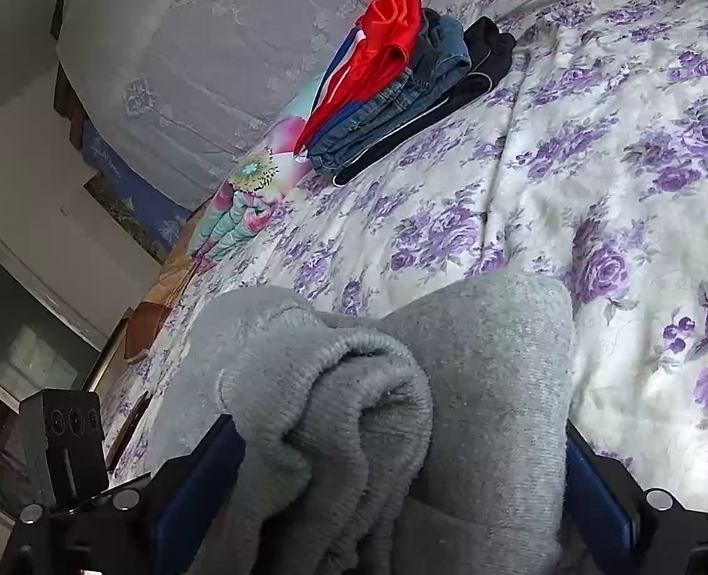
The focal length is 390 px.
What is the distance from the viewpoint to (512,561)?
64 millimetres

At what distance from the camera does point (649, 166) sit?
0.405ft

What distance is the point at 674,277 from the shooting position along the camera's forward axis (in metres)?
0.089

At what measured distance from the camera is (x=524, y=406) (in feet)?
0.264

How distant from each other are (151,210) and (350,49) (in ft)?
4.960

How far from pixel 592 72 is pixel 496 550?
0.964 ft

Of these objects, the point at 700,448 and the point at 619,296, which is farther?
the point at 619,296

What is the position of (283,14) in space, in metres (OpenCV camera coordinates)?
(-0.174, -0.617, 0.707)

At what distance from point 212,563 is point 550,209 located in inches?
7.27

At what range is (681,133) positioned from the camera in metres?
0.118

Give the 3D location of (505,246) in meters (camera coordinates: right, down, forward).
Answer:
(0.070, -0.020, 0.171)

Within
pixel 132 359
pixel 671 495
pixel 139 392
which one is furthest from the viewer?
pixel 132 359

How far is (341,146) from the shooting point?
1.500ft

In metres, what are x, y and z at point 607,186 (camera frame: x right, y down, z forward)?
(0.107, -0.045, 0.136)

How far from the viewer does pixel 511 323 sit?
90 millimetres

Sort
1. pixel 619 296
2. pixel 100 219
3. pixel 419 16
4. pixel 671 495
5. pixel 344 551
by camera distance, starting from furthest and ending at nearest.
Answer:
pixel 100 219 → pixel 419 16 → pixel 619 296 → pixel 344 551 → pixel 671 495

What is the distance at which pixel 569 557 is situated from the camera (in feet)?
0.217

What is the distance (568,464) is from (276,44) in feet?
3.176

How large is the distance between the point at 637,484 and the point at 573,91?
25.1 cm

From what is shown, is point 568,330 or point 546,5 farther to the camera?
point 546,5

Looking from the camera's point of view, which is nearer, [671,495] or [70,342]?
[671,495]

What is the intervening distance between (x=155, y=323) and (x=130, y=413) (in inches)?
13.18

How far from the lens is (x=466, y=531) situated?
0.072 metres
